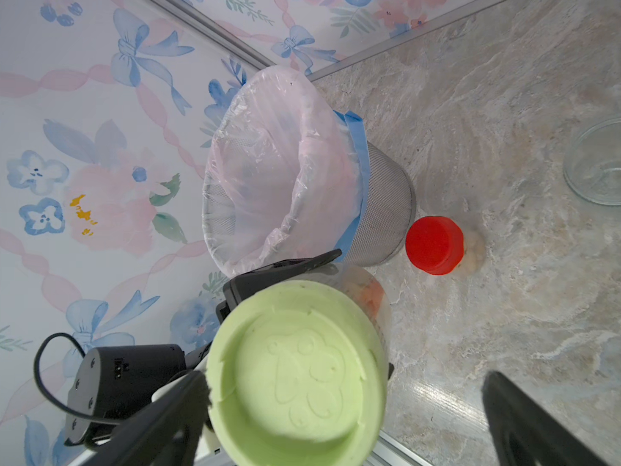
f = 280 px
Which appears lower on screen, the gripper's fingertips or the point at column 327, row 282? the gripper's fingertips
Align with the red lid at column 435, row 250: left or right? right
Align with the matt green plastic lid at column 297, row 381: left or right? left
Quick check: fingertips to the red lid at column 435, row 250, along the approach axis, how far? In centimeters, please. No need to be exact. 24 cm
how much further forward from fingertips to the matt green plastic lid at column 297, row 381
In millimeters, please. 9 mm
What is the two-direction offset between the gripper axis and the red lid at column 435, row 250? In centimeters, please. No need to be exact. right 11 cm; down 10 cm
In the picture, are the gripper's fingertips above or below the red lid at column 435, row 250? below
